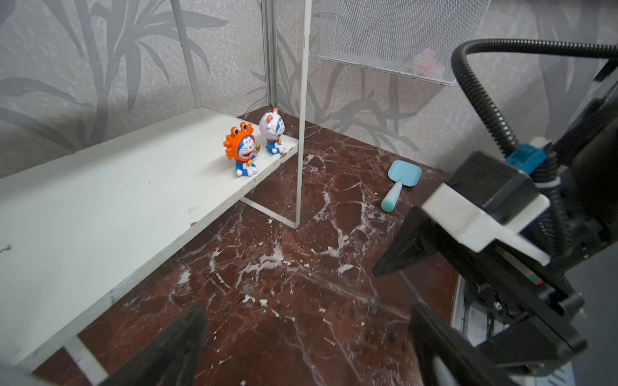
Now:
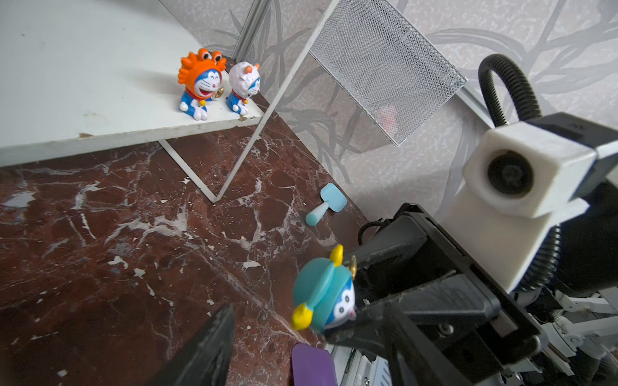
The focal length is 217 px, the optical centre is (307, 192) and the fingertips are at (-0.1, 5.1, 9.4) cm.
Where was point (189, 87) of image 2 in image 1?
[236, 157]
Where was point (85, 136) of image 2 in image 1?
[193, 224]
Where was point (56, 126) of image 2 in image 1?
[175, 226]
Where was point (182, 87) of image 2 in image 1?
[232, 160]
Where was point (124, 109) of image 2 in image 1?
[205, 195]
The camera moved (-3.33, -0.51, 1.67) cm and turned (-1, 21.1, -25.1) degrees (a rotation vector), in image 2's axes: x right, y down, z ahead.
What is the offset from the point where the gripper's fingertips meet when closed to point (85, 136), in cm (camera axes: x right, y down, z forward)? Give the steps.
Match in image 1: (193, 224)
Lens distortion: small
Corrected for the turn = (193, 224) rotated by (1, -21.1, 25.1) degrees = (58, 140)
Shift in x = 58 - 85 = -27 px
Pixels from centre = 58 - 307 = -249 px
Depth = (focal length × move right - pixels from centre × move ahead) / shift = (217 × (-3.33) - (-249) × 1.67) / (-27) = (-722.61 - (-415.83)) / (-27) = -306.78 / (-27) = 11.4 cm
Right of the camera ≈ -11.7 cm
Down from the camera ≈ -2.7 cm
Offset = (right, down, depth) - fingertips = (-11.7, -2.7, 11.4) - (-0.1, 5.1, 9.4) = (-11.6, -7.8, 2.0) cm
Between the fingers? no
